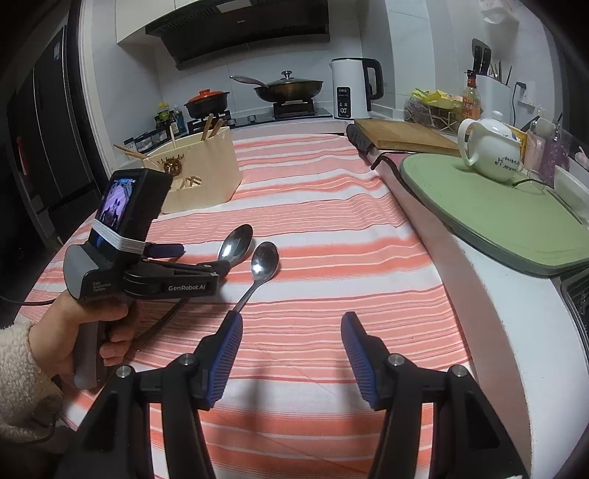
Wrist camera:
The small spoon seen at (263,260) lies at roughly 239 millimetres from the camera.
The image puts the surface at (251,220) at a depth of 336 millimetres.
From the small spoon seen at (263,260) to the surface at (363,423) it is 182 millimetres.
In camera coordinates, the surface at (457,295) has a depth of 159 millimetres.
